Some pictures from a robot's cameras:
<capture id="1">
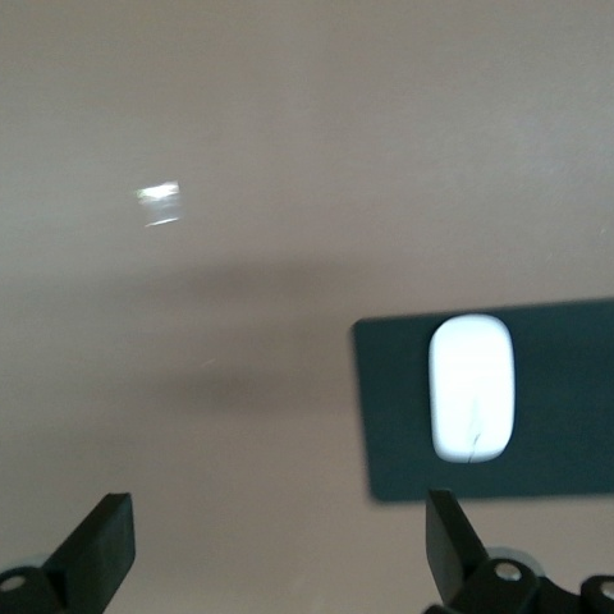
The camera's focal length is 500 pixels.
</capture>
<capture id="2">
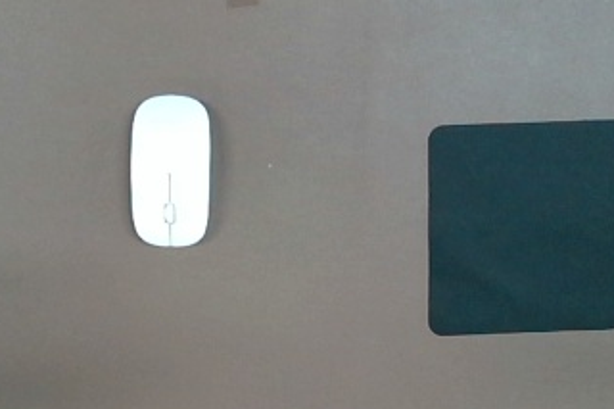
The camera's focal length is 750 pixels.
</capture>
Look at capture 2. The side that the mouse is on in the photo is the left.
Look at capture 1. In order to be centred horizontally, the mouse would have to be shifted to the left.
